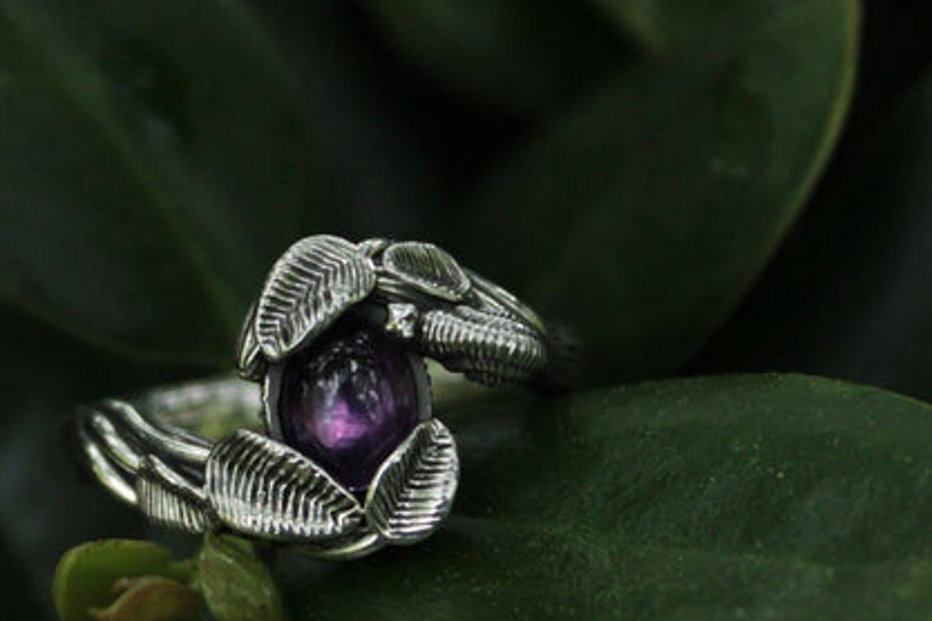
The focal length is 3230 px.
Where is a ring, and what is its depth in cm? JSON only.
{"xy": [325, 403], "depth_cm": 14.1}
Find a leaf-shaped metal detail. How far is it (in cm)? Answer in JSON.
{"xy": [278, 494], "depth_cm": 13.3}
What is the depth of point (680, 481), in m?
0.127
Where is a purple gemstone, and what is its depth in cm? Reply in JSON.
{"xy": [349, 400], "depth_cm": 14.0}
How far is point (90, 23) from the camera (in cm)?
15.4
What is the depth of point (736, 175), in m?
0.144
